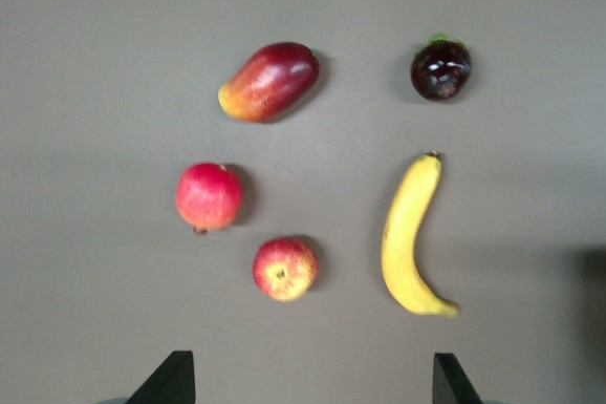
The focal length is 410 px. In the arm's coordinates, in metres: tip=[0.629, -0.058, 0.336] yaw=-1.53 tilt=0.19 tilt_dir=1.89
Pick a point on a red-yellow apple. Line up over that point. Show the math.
Red-yellow apple: pixel (285, 270)
Where the gripper would land: (381, 232)
Gap right in the picture: about -0.104 m
Gap up in the picture: about -0.035 m
Picture right, in the arm's axes = (cos(yaw), sin(yaw)) = (cos(-1.53), sin(-1.53)) = (0.041, -0.999)
Picture up, in the arm's axes = (-sin(yaw), cos(yaw)) = (0.999, 0.041)
Move = gap right * picture right + gap up * picture up = -0.104 * (0.041, -0.999) + (-0.035) * (0.999, 0.041) = (-0.039, 0.102) m
Goal = tip + move = (0.629, -0.058) + (-0.039, 0.102) = (0.590, 0.044) m
Length of the move = sqrt((-0.039)^2 + 0.102^2) = 0.109 m
Already lined up (within 0.02 m)? 0.109 >= 0.02, so no
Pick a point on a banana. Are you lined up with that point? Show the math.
Banana: pixel (406, 285)
Where the gripper would land: (381, 232)
Gap right in the picture: about 0.030 m
Gap up in the picture: about -0.055 m
Picture right, in the arm's axes = (cos(yaw), sin(yaw)) = (cos(-1.53), sin(-1.53)) = (0.041, -0.999)
Picture up, in the arm's axes = (-sin(yaw), cos(yaw)) = (0.999, 0.041)
Move = gap right * picture right + gap up * picture up = 0.030 * (0.041, -0.999) + (-0.055) * (0.999, 0.041) = (-0.054, -0.032) m
Goal = tip + move = (0.629, -0.058) + (-0.054, -0.032) = (0.575, -0.090) m
Length of the move = sqrt((-0.054)^2 + (-0.032)^2) = 0.063 m
Lined up (within 0.02 m)? 0.063 >= 0.02, so no
